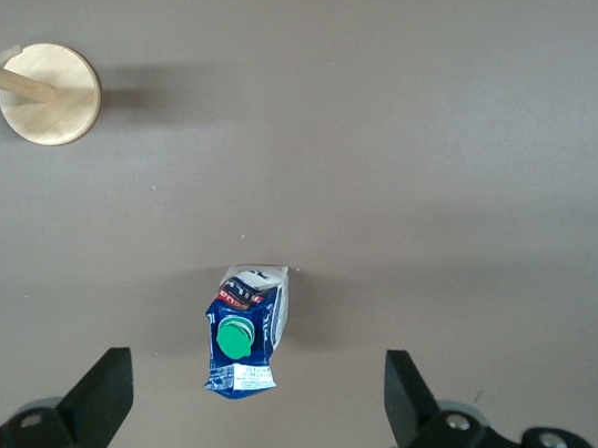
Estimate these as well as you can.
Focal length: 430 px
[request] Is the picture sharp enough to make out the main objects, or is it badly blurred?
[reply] It is sharp enough to make out the main objects clearly.
[request] Please determine whether the surface at (x=333, y=24) is closer to the camera than the milk located at (x=245, y=332).
[reply] No
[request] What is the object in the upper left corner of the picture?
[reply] A round wooden disc with a rod
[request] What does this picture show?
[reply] A blue and white carton with a green cap stands on a plain grey surface between two dark gripper fingers, with a round wooden object at the upper left.
